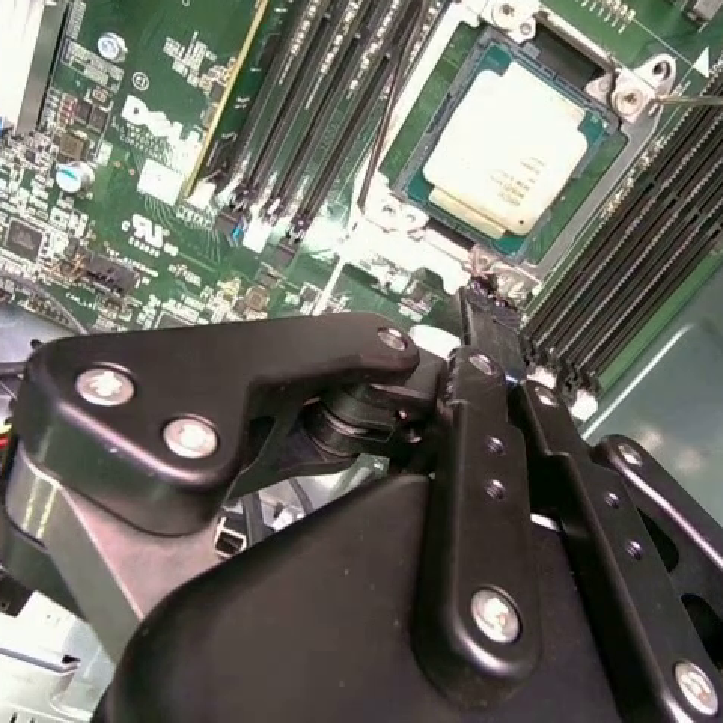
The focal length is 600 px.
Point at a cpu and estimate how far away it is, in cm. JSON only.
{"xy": [509, 143], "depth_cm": 18.8}
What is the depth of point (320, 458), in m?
0.109
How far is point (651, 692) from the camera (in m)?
0.064
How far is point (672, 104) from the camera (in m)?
0.184
